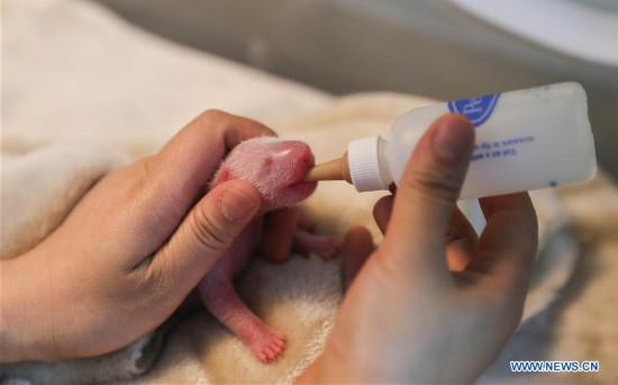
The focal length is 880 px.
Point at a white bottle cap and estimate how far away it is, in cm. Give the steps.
Location: (365, 164)
Endpoints: (362, 139), (369, 190)
Size in pixels = √((369 - 362)² + (190 - 139)²) = 51 px
Real size ≈ 2.2 cm
Depth = focal length · real size / size in pixels = 880 · 2.2 / 51 = 38.0 cm
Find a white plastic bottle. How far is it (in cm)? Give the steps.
Location: (500, 143)
Endpoints: (309, 172), (590, 130)
Size in pixels = √((590 - 309)² + (172 - 130)²) = 284 px
Real size ≈ 11.3 cm
Depth = focal length · real size / size in pixels = 880 · 11.3 / 284 = 35.0 cm
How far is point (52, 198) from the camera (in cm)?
47.7
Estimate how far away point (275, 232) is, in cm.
47.0
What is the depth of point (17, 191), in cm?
48.1
